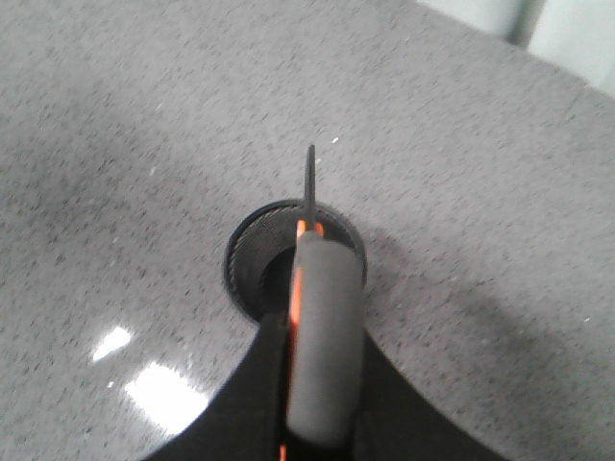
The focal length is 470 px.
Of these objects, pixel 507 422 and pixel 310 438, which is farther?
pixel 507 422

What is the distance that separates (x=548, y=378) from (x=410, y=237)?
14.2 cm

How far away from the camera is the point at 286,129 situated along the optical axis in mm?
433

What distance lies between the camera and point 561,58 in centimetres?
43.6

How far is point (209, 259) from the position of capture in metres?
0.396

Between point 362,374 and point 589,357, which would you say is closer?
point 362,374

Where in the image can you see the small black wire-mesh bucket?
(288,254)

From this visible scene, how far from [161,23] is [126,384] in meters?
0.351

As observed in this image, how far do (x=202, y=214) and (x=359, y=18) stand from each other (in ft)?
0.819

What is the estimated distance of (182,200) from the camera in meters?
0.417

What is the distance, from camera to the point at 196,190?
419 mm

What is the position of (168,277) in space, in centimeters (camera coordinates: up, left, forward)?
(-4.7, 11.9, 39.4)

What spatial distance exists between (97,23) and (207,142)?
193 millimetres

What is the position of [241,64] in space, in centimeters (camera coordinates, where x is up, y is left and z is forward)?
(15.2, 6.8, 46.2)

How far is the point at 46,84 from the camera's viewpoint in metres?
0.472

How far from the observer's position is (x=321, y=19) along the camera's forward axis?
1.553ft

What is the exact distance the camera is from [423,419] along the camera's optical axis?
7.0cm

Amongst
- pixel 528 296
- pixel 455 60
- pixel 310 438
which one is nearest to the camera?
pixel 310 438
